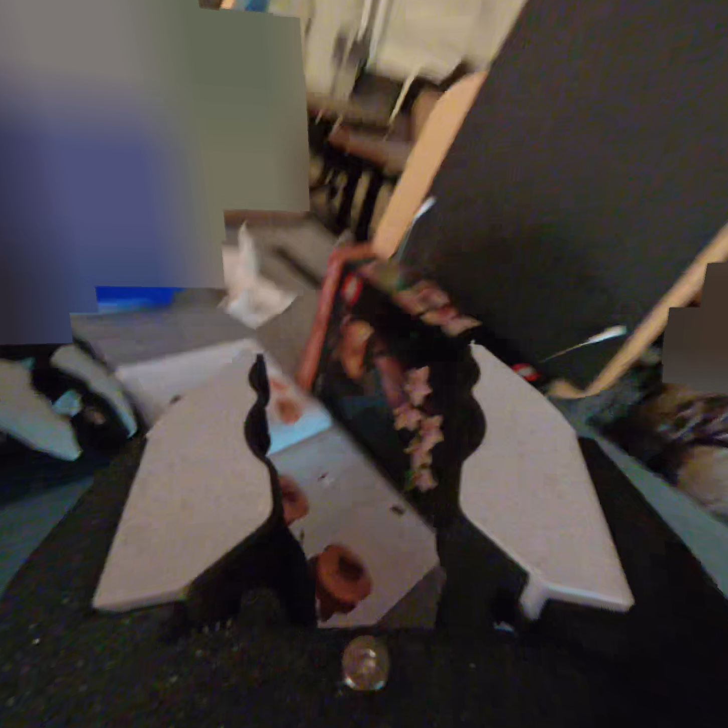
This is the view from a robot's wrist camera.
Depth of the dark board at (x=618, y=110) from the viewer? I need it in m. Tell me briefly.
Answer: I'd say 0.381 metres.
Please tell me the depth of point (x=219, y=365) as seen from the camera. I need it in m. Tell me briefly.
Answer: Close to 0.538 metres.
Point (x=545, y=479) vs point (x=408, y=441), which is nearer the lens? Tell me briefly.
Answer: Pretty sure it's point (x=545, y=479).
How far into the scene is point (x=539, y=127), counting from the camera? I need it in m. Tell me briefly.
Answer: Close to 0.422 metres.
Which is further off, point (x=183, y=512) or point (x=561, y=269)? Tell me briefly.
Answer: That's point (x=561, y=269).
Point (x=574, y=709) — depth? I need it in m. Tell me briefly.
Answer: Close to 0.043 metres.
